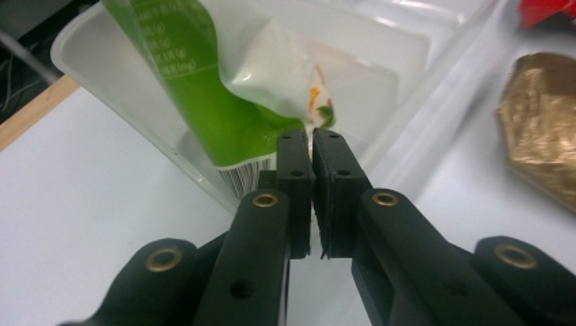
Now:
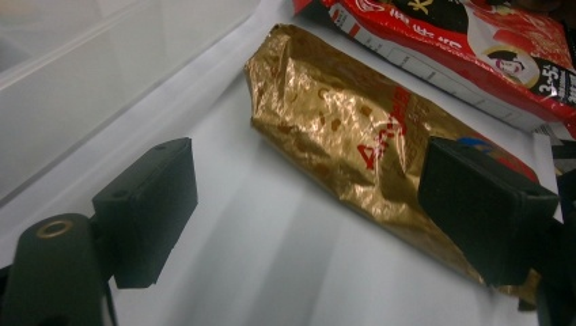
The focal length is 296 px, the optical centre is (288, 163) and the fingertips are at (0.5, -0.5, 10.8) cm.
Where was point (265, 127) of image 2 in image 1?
[524, 166]
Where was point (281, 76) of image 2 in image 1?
[538, 113]
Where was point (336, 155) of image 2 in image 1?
out of view
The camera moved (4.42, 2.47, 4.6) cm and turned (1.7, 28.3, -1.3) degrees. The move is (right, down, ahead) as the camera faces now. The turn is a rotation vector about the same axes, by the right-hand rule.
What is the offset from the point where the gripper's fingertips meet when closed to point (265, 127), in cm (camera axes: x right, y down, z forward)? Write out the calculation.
In image 1: (524, 166)
Lens distortion: small
Corrected for the turn = (524, 166) rotated by (-1.7, -28.3, 1.3) degrees = (342, 176)
Parallax in x = 342 − 265 = 77 px
Pixels from centre = 342 − 288 = 54 px
Depth = (focal length × move right − pixels from centre × move ahead) ÷ parallax = (296 × 4.42 − 54 × 4.6) ÷ 77 = (1308.32 − 248.4) ÷ 77 = 1059.92 ÷ 77 = 13.8 cm
Right of the camera = (x − centre x) × depth ÷ focal length = (265 − 288) × 13.8 ÷ 296 = -1.1 cm
Down from the camera = (y − centre y) × depth ÷ focal length = (127 − 163) × 13.8 ÷ 296 = -1.7 cm
Offset = (right, down, depth) − fingertips = (-1.1, -1.7, 13.8) − (0.5, -0.5, 10.8) = (-1.6, -1.2, 3.0) cm
Between the fingers? no
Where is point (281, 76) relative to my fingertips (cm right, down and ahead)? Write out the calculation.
In image 1: (538, 113)
Lens distortion: small
Corrected for the turn = (538, 113) rotated by (-1.7, -28.3, 1.3) degrees = (351, 135)
Parallax in x = 351 − 281 = 70 px
Pixels from centre = 351 − 288 = 63 px
Depth = (focal length × move right − pixels from centre × move ahead) ÷ parallax = (296 × 4.42 − 63 × 4.6) ÷ 70 = (1308.32 − 289.8) ÷ 70 = 1018.52 ÷ 70 = 14.6 cm
Right of the camera = (x − centre x) × depth ÷ focal length = (281 − 288) × 14.6 ÷ 296 = -0.3 cm
Down from the camera = (y − centre y) × depth ÷ focal length = (76 − 163) × 14.6 ÷ 296 = -4.3 cm
Offset = (right, down, depth) − fingertips = (-0.3, -4.3, 14.6) − (0.5, -0.5, 10.8) = (-0.8, -3.8, 3.8) cm
Between the fingers? no
